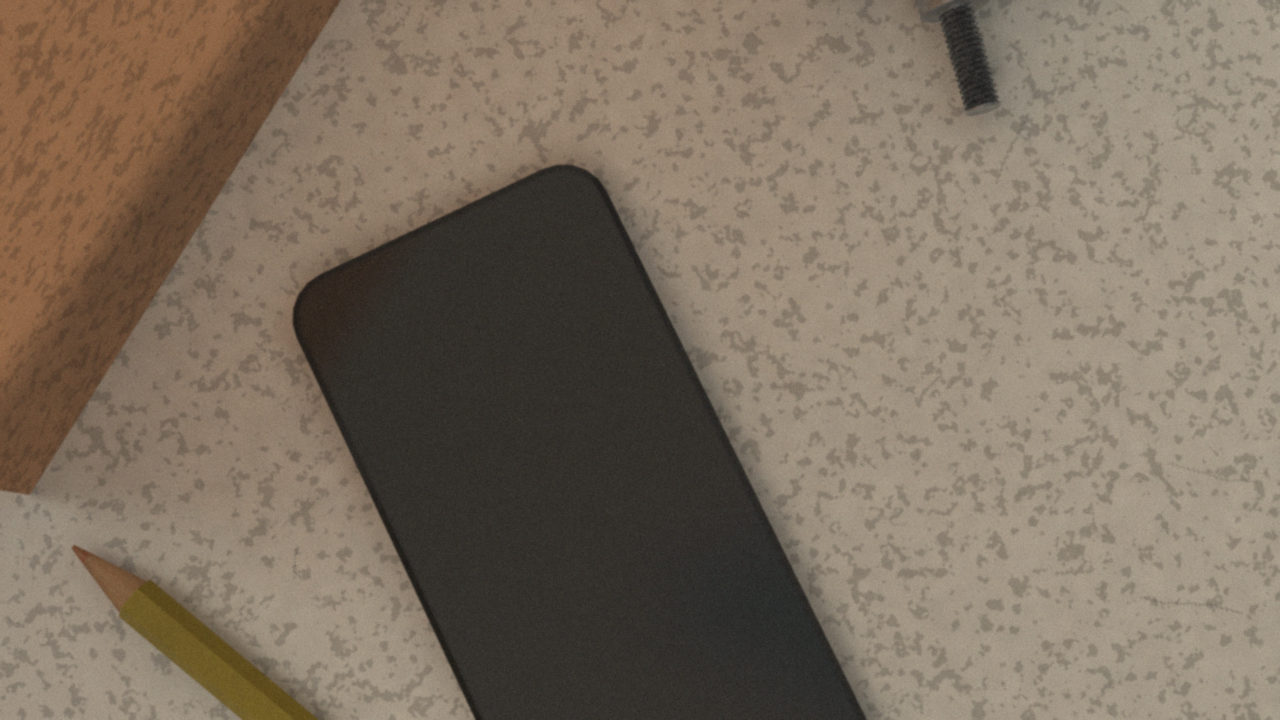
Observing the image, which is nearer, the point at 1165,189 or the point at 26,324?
the point at 26,324

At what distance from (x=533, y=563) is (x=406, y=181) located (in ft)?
0.287

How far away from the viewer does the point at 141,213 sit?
372 mm

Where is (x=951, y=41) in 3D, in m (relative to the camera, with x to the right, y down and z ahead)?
(0.067, -0.068, 0.407)

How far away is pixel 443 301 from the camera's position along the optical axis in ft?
1.312

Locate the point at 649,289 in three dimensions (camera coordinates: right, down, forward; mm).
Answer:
(2, -15, 401)

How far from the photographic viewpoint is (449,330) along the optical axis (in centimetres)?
39.9

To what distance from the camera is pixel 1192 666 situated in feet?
1.311

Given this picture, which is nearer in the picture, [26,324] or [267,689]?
[26,324]

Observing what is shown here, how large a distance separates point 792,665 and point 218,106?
0.162 metres

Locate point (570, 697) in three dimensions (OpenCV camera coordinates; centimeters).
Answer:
(-1.4, 6.9, 39.0)

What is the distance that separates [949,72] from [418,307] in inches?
4.97

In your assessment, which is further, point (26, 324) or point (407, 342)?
point (407, 342)

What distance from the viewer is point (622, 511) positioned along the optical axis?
39.5 centimetres

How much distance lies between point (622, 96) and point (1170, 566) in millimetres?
154

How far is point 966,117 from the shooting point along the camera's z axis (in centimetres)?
41.4

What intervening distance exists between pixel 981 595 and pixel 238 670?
15.5cm

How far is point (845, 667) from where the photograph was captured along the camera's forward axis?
39.9 centimetres

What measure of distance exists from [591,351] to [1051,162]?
4.27 inches

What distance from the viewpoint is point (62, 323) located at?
36.5 cm

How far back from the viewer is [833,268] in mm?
409
